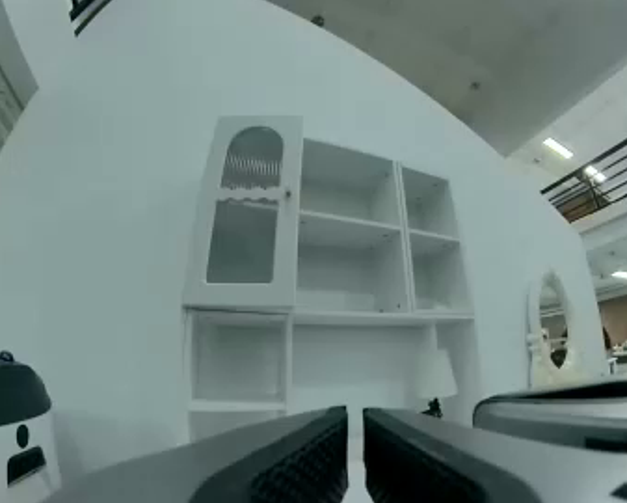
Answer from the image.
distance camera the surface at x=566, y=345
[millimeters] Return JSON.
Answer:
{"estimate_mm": 1285}
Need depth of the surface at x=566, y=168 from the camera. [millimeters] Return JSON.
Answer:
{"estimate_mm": 4860}
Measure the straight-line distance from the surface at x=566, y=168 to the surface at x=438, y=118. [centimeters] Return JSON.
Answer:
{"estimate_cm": 592.7}
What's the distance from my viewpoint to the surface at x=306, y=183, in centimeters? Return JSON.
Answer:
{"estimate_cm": 123.0}
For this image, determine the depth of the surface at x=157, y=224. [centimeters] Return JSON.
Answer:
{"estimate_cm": 104.8}
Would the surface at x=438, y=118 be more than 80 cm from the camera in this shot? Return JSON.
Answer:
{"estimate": true}
